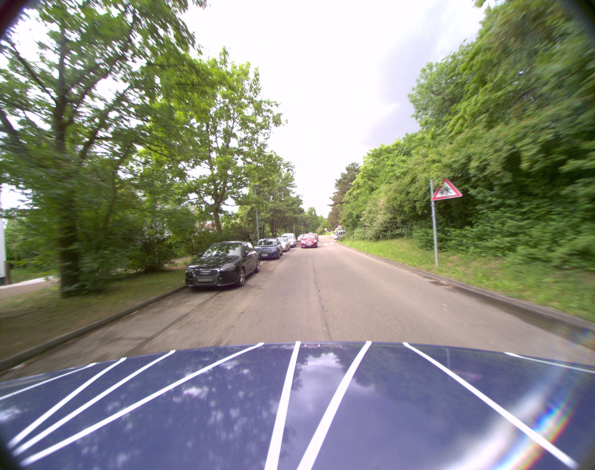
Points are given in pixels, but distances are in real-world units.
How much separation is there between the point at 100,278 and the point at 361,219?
20.3m

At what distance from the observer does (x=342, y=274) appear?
8563 mm

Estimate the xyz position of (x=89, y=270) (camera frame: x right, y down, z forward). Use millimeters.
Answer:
(-4524, 715, 4524)

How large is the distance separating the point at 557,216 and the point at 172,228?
474 inches

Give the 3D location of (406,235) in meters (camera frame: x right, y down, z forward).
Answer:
(7.00, -0.10, 13.56)

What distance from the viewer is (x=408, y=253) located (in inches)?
426

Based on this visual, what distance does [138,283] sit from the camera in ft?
23.9

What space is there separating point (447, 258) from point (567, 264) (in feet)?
11.1

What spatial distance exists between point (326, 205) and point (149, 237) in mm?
43013

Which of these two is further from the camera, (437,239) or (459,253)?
(437,239)

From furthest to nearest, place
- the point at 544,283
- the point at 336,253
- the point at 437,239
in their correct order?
the point at 336,253 > the point at 437,239 > the point at 544,283

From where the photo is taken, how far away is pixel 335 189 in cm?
5001

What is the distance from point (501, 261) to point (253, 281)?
25.9 ft

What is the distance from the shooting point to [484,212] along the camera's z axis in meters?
6.38

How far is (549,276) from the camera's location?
468cm

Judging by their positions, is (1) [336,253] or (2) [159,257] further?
(1) [336,253]

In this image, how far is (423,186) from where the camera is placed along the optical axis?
25.5ft

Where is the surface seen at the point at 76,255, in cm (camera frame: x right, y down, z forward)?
(-501, 40, 471)

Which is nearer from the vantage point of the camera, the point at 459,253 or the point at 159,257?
the point at 459,253

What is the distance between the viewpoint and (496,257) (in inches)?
249

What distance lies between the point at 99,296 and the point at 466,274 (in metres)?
10.4

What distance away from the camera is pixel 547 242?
15.8 feet

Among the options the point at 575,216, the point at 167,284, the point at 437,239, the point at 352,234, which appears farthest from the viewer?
the point at 352,234
